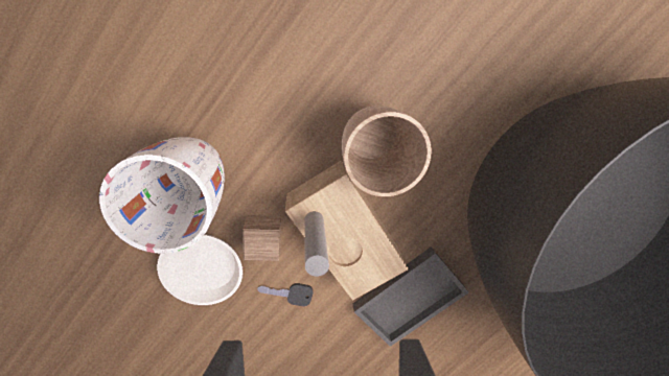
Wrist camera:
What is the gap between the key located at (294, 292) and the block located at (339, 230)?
4 centimeters
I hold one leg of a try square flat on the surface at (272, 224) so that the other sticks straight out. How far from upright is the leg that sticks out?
90°
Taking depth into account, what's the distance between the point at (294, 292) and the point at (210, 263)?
8 centimeters
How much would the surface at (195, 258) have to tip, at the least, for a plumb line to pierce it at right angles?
0°
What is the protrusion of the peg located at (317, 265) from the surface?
7 centimeters
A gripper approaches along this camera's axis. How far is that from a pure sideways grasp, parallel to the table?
68°
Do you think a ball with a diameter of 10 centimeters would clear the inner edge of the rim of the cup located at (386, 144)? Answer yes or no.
No
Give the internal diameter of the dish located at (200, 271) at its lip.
7 centimeters
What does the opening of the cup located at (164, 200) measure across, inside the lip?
6 centimeters
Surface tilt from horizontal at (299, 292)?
1°
